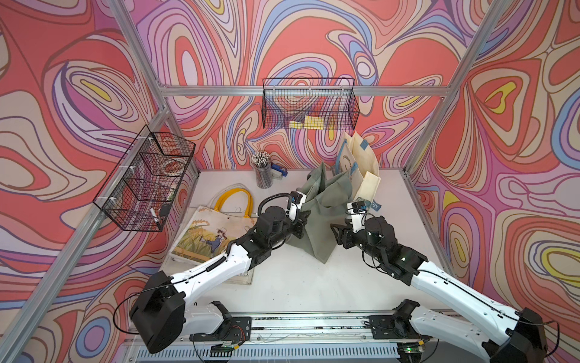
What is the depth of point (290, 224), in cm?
67.6
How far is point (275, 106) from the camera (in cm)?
99.7
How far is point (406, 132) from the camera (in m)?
1.094
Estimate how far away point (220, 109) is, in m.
0.999
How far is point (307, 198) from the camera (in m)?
0.730
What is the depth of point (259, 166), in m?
1.029
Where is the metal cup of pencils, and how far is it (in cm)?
(261, 160), 101.4 cm
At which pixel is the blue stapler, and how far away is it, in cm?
(283, 171), 118.9 cm
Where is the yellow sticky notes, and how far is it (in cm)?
(309, 122), 93.4 cm
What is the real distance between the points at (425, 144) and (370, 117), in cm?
33.4
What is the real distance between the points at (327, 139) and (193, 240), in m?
0.780
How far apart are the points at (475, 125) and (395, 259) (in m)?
0.625
